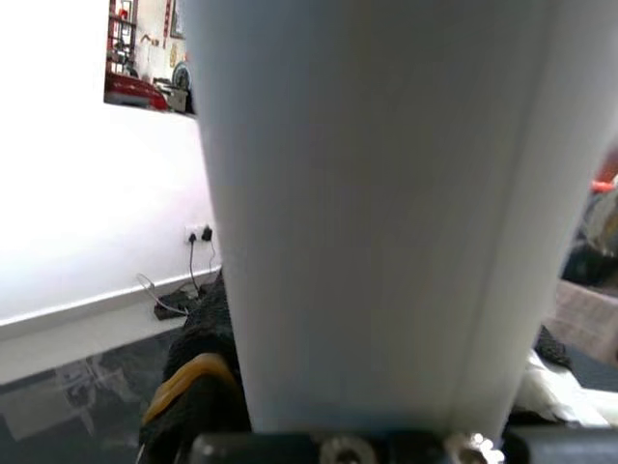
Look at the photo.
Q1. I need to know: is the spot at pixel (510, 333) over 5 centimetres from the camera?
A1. yes

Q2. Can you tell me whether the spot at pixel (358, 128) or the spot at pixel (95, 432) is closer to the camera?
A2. the spot at pixel (358, 128)

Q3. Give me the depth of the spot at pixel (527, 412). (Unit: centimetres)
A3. approximately 7.3 centimetres

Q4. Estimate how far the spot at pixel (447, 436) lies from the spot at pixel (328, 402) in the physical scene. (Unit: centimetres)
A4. approximately 2.0 centimetres

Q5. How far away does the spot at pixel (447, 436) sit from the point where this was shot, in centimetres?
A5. approximately 6.4 centimetres

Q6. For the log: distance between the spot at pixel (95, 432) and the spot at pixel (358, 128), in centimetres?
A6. approximately 37.7 centimetres

